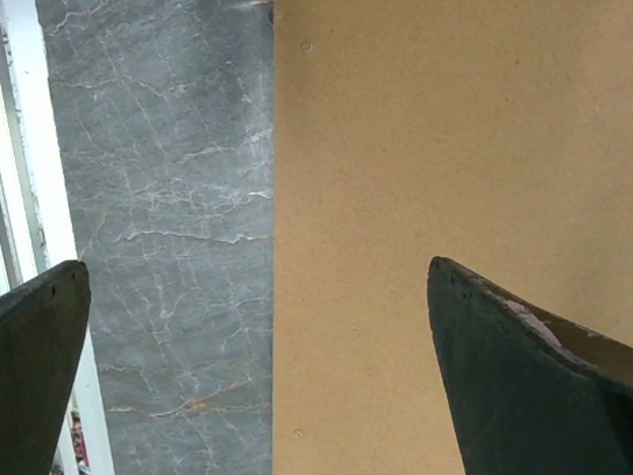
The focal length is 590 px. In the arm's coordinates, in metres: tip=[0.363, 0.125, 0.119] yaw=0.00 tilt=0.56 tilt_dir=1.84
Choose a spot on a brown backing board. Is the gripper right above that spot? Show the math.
Brown backing board: at (556, 25)
Where the gripper would land: (298, 157)
Gap right in the picture: about 0.094 m
Gap up in the picture: about 0.054 m
Picture right, in the arm's axes = (cos(yaw), sin(yaw)) = (cos(0.00), sin(0.00)) = (1.000, 0.000)
Picture up, in the arm's axes = (-sin(yaw), cos(yaw)) = (0.000, 1.000)
Move = gap right * picture right + gap up * picture up = 0.094 * (1.000, 0.000) + 0.054 * (0.000, 1.000) = (0.094, 0.054) m
New position = tip + move = (0.363, 0.125) + (0.094, 0.054) = (0.457, 0.179) m
Distance to move = sqrt(0.094^2 + 0.054^2) = 0.108 m
Lined up (within 0.02 m)? 0.108 >= 0.02, so no
